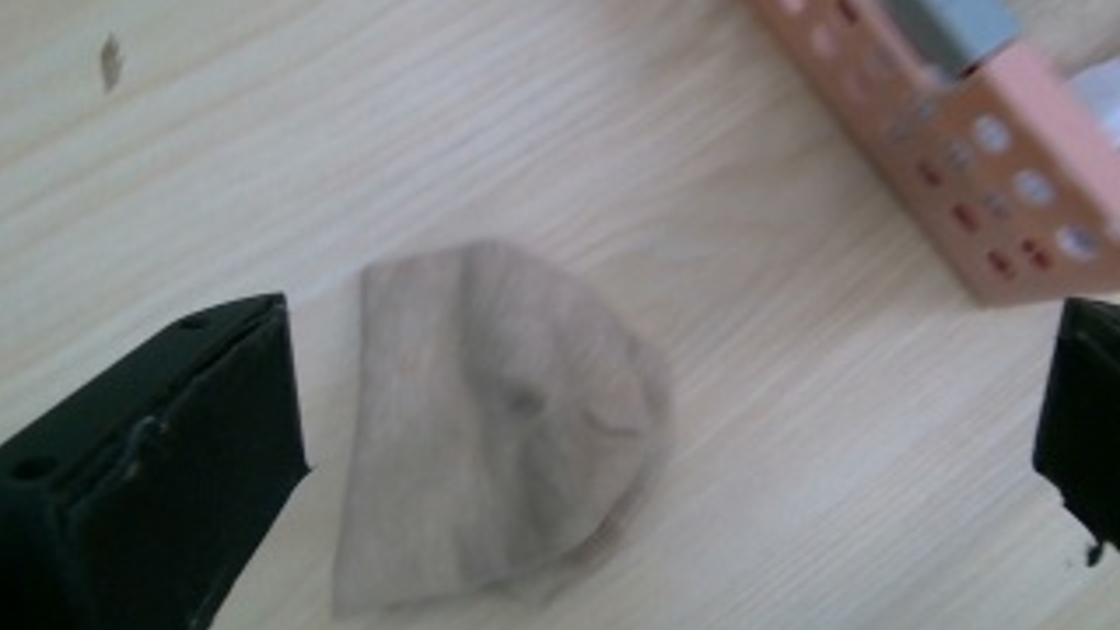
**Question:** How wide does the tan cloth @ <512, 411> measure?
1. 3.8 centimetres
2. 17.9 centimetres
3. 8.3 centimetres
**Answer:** 3

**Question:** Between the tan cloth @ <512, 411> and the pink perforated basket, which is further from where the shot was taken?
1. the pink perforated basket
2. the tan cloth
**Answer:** 2

